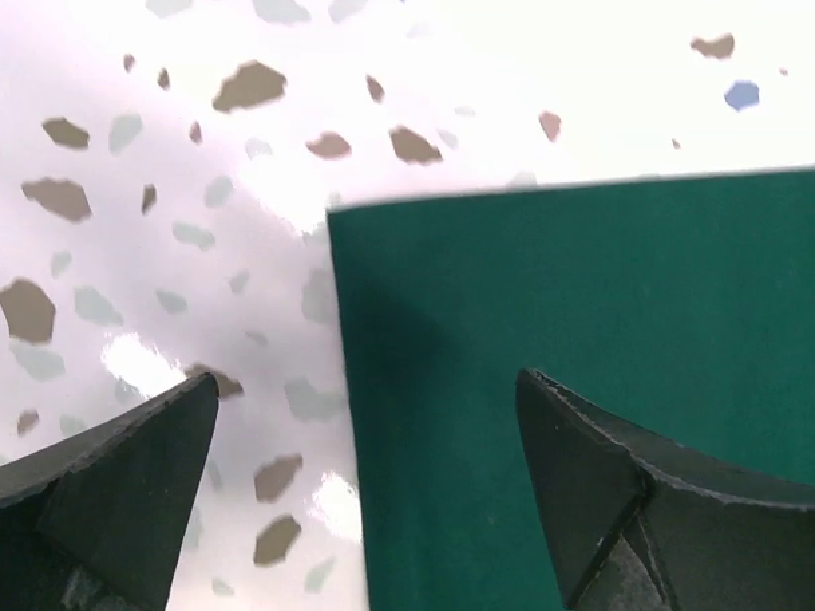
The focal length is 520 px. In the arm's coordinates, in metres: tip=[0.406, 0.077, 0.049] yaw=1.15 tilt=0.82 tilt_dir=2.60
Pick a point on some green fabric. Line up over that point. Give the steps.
Green fabric: pixel (661, 296)
Spot straight below the gripper: (356, 360)
Gap right in the image ≈ 0.117 m
Gap up in the image ≈ 0.023 m
Image right, in the arm's axes = (cos(yaw), sin(yaw)) = (cos(1.15), sin(1.15)) = (0.408, 0.913)
Image up, in the arm's axes = (-sin(yaw), cos(yaw)) = (-0.913, 0.408)
Move = gap right × image right + gap up × image up = 0.117 × (0.408, 0.913) + 0.023 × (-0.913, 0.408) = (0.027, 0.116) m
Target = tip + move = (0.406, 0.077) + (0.027, 0.116) = (0.433, 0.193) m
Distance to move = √(0.027² + 0.116²) = 0.119 m
Lined up to begin with (within 0.02 m)? 0.119 ≥ 0.02, so no
